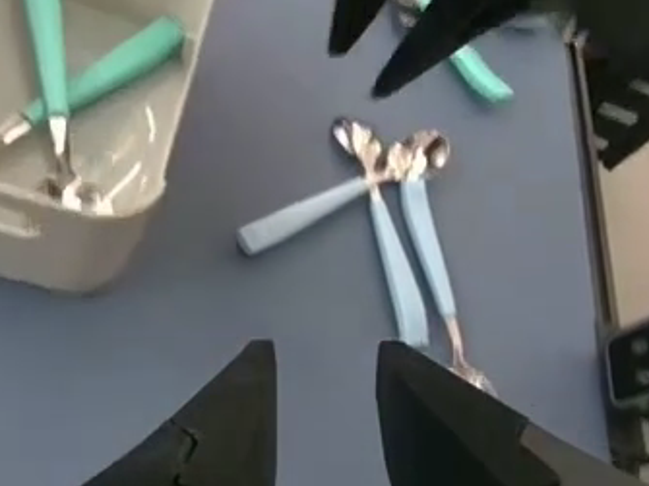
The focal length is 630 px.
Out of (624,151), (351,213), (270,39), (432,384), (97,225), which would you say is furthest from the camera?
(624,151)

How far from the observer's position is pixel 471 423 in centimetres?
7.5

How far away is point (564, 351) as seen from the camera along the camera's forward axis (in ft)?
1.206

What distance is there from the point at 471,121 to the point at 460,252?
11.3 centimetres

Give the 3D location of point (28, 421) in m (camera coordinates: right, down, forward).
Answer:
(-0.118, 0.071, 0.238)

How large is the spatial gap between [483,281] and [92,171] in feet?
0.734

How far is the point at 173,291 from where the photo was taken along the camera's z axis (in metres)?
0.291

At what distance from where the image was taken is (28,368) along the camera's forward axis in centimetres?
24.8

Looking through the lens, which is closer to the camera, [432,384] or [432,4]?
[432,384]

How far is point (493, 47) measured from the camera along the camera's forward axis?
496 mm

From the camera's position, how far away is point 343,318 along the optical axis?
32.0cm

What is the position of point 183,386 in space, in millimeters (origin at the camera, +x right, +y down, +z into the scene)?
(-62, 63, 270)

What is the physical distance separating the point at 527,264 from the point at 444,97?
130 mm

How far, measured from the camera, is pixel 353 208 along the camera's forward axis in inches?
14.18

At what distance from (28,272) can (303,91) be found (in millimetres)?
207

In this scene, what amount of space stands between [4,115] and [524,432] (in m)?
0.301

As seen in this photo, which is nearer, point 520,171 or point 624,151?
point 520,171

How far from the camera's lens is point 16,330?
0.832ft

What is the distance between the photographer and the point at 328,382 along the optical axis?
0.980ft

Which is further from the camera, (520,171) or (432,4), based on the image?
(520,171)

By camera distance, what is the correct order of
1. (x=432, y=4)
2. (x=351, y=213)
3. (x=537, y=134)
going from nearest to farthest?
(x=432, y=4) < (x=351, y=213) < (x=537, y=134)

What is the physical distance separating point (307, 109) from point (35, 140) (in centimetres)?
16.0

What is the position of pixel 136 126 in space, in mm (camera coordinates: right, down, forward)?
(-99, -61, 324)
